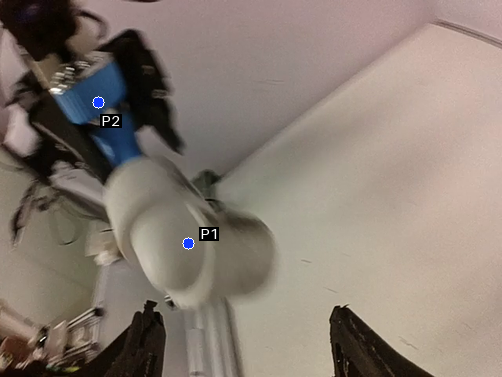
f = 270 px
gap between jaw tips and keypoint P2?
5.0in.
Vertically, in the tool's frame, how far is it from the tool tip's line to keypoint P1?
1.5in up.
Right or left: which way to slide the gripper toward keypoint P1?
Left.
